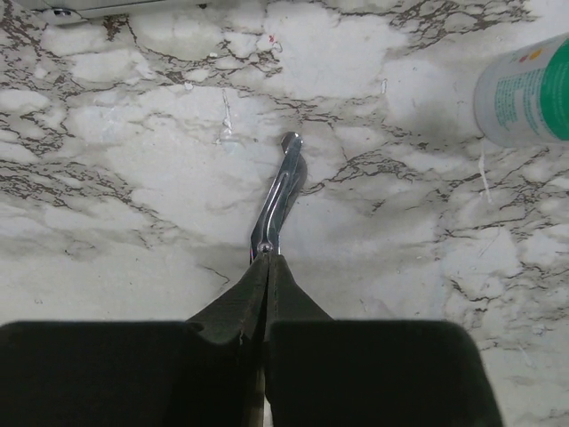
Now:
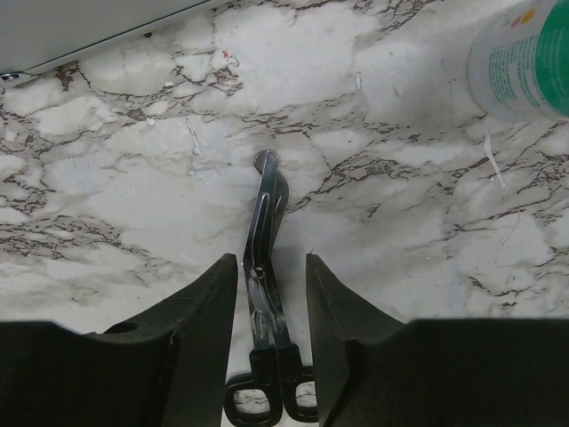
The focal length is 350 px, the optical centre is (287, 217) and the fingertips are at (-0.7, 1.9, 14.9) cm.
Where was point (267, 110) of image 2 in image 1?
[299, 97]
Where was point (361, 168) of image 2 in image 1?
[373, 165]
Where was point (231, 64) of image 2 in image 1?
[275, 49]
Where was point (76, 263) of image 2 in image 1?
[79, 214]
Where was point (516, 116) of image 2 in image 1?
[507, 141]
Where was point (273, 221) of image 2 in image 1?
[287, 201]
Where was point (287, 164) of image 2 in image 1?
[309, 149]
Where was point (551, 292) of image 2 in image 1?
[516, 303]
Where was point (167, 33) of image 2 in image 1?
[222, 8]
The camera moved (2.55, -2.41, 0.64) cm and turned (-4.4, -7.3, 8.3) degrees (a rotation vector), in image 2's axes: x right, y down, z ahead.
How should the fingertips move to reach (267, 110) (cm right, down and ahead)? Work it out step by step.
In image 1: (299, 97)
Lens distortion: small
Corrected for the turn = (299, 97) rotated by (4.4, 7.3, -8.3) degrees = (325, 61)
Parallax in x = 325 − 267 = 58 px
Pixels from centre = 325 − 287 = 38 px
Depth = (focal length × move right − pixels from centre × move ahead) / parallax = (350 × 2.55 − 38 × 0.64) / 58 = (892.5 − 24.32) / 58 = 868.18 / 58 = 15.0 cm
Right of the camera = (x − centre x) × depth / focal length = (267 − 287) × 15.0 / 350 = -0.9 cm
Down from the camera = (y − centre y) × depth / focal length = (110 − 217) × 15.0 / 350 = -4.6 cm
Offset = (right, down, depth) − fingertips = (-0.9, -4.6, 15.0) − (-0.7, 1.9, 14.9) = (-0.2, -6.5, 0.1) cm
Between the fingers? no
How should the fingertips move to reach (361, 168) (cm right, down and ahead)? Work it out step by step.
In image 1: (373, 165)
Lens distortion: small
Corrected for the turn = (373, 165) rotated by (4.4, 7.3, -8.3) degrees = (413, 119)
Parallax in x = 413 − 361 = 52 px
Pixels from centre = 413 − 287 = 126 px
Depth = (focal length × move right − pixels from centre × move ahead) / parallax = (350 × 2.55 − 126 × 0.64) / 52 = (892.5 − 80.64) / 52 = 811.86 / 52 = 15.6 cm
Right of the camera = (x − centre x) × depth / focal length = (361 − 287) × 15.6 / 350 = 3.3 cm
Down from the camera = (y − centre y) × depth / focal length = (168 − 217) × 15.6 / 350 = -2.2 cm
Offset = (right, down, depth) − fingertips = (3.3, -2.2, 15.6) − (-0.7, 1.9, 14.9) = (4.0, -4.1, 0.7) cm
Between the fingers? no
